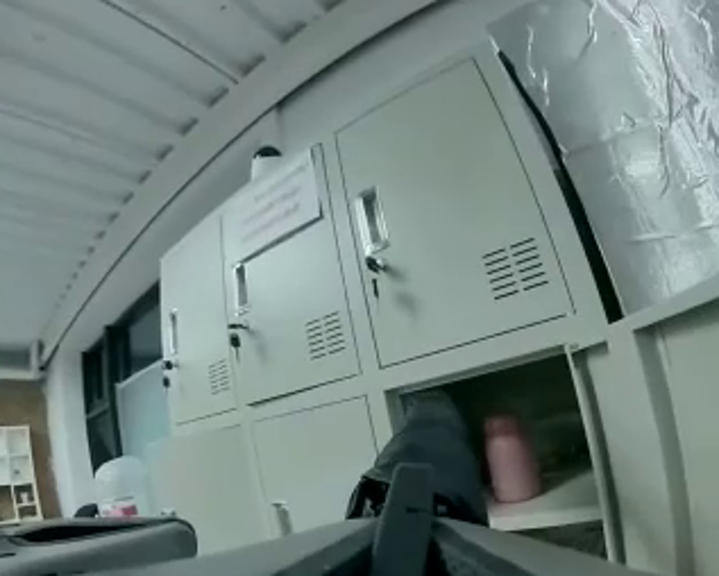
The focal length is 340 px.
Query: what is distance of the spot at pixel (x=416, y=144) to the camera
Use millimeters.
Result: 497 millimeters
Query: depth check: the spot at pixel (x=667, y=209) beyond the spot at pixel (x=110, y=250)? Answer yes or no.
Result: no
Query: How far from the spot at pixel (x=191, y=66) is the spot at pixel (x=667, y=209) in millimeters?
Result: 1778 millimeters
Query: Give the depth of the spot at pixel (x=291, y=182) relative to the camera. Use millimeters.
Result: 629 millimeters
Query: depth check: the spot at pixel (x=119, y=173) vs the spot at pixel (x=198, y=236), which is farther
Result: the spot at pixel (x=119, y=173)
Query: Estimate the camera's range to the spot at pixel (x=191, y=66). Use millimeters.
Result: 1388 millimeters
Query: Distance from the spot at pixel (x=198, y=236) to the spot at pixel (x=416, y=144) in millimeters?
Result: 552 millimeters
